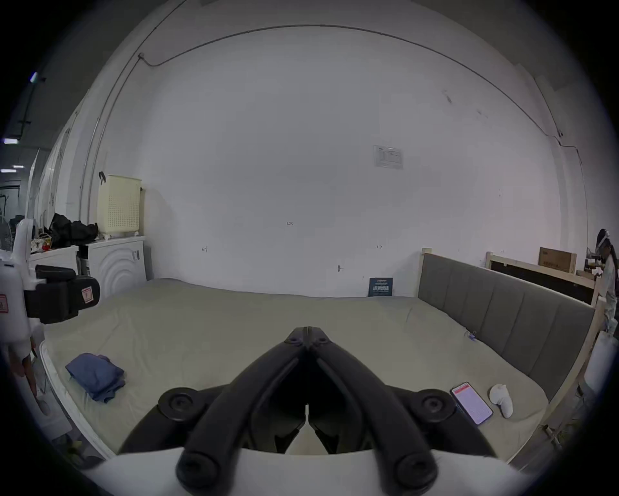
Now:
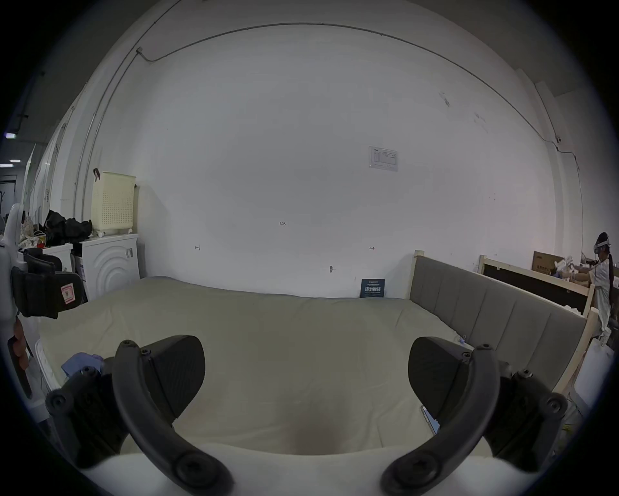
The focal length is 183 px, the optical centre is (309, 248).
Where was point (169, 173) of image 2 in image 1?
[175, 175]
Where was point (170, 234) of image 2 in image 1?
[176, 236]
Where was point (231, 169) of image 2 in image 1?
[237, 170]
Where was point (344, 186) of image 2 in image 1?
[350, 185]
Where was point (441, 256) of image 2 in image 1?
[448, 253]
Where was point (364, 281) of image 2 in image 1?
[372, 280]
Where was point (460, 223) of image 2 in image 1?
[466, 220]
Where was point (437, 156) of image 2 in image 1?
[441, 154]
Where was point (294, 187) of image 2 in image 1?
[300, 187]
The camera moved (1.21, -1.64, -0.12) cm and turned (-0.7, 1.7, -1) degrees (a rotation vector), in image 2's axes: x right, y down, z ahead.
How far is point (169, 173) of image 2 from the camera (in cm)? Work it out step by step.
Match in image 1: (175, 175)
Lens distortion: too large to triangulate
Depth by eye ≈ 110.4 cm
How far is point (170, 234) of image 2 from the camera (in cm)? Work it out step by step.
Match in image 1: (176, 236)
Lens distortion: too large to triangulate
Depth by eye ≈ 116.4 cm
